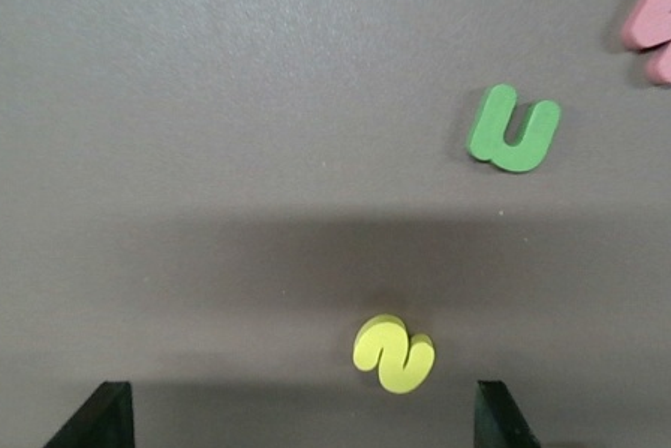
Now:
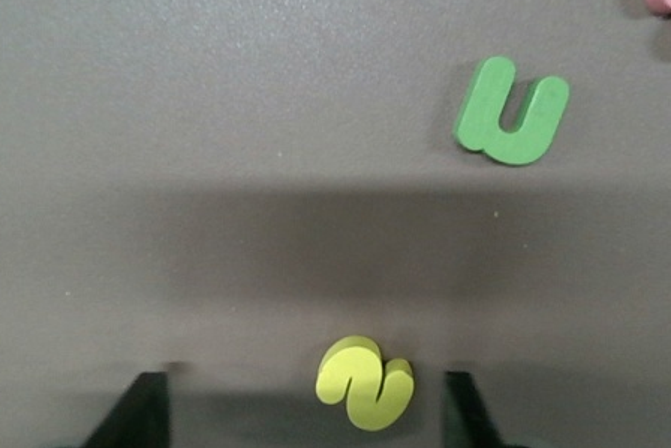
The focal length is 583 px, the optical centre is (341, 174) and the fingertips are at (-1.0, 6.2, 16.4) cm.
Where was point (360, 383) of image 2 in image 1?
[390, 353]
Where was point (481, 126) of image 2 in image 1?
[489, 141]
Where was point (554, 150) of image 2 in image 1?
[549, 160]
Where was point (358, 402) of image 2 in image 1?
[388, 369]
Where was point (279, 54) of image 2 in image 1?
[323, 82]
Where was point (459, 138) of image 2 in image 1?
[471, 150]
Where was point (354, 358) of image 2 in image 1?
[384, 332]
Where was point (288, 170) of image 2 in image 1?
[330, 177]
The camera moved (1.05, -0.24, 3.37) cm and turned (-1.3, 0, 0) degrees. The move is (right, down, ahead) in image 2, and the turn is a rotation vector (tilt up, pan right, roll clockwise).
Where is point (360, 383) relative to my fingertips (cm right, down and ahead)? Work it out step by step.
In image 1: (390, 353)
Lens distortion: small
Corrected for the turn = (390, 353) rotated by (1.3, 0, 0) degrees = (390, 339)
Shift in y = 339 - 383 = -44 px
Pixels from centre = 339 - 174 = 165 px
Depth = (focal length * move down - pixels from centre * move ahead) / shift = (583 * (-0.24) - 165 * 3.37) / (-44) = (-139.92 - 556.05) / (-44) = -695.97 / (-44) = 15.8 cm
Right of the camera = (x - centre x) * depth / focal length = (360 - 341) * 15.8 / 583 = 0.5 cm
Down from the camera = (y - centre y) * depth / focal length = (383 - 174) * 15.8 / 583 = 5.7 cm
Offset = (right, down, depth) - fingertips = (0.5, 5.7, 15.8) - (-1.0, 6.2, 16.4) = (1.5, -0.5, -0.6) cm
Between the fingers? yes
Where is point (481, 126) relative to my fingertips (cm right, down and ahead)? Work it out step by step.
In image 1: (489, 141)
Lens distortion: small
Corrected for the turn = (489, 141) rotated by (1.3, 0, 0) degrees = (489, 128)
Shift in x = 489 - 481 = 8 px, too small to triangulate
Depth by eye ≈ 14.5 cm
Right of the camera = (x - centre x) * depth / focal length = (481 - 341) * 14.5 / 583 = 3.5 cm
Down from the camera = (y - centre y) * depth / focal length = (126 - 174) * 14.5 / 583 = -1.2 cm
Offset = (right, down, depth) - fingertips = (3.5, -1.2, 14.5) - (-1.0, 6.2, 16.4) = (4.5, -7.4, -1.9) cm
Between the fingers? no
